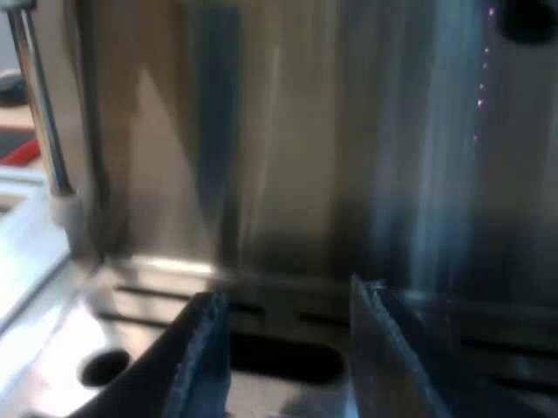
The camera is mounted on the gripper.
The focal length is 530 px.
Report the depth value at the drip tray at (61, 347). Use mm. 200
Which of the surface at (337, 282) or the surface at (501, 177) is the shorter distance from the camera? surface at (501, 177)
In the actual world, the drip tray at (61, 347) is how far from the wand at (40, 114)? Use mm. 88
is the surface at (369, 246) closer than 100 mm to the camera No.
depth from camera for the wand at (40, 114)
Use mm. 203
Need depth of the surface at (131, 336) from the camera. Use mm. 203
